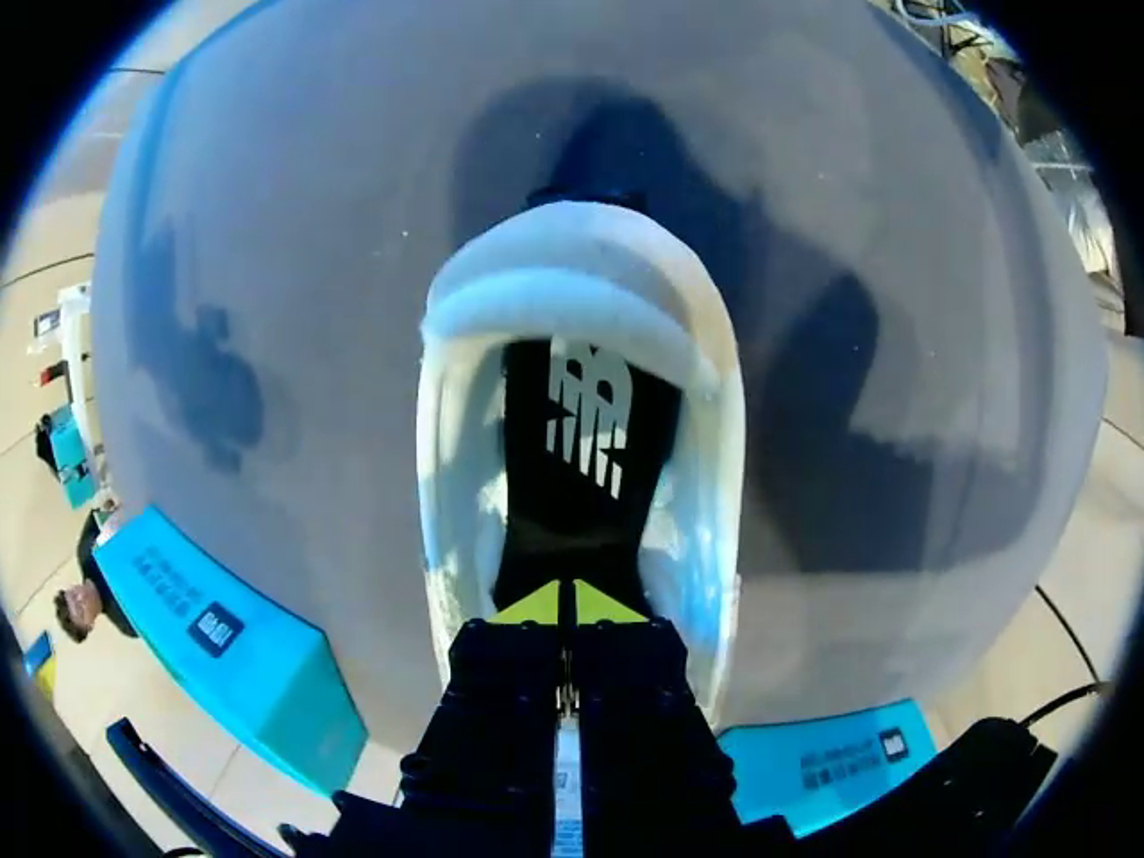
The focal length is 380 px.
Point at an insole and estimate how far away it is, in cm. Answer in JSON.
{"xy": [590, 419], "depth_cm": 12.5}
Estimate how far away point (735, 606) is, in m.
0.203
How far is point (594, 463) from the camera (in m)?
0.130
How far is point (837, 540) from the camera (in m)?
0.184
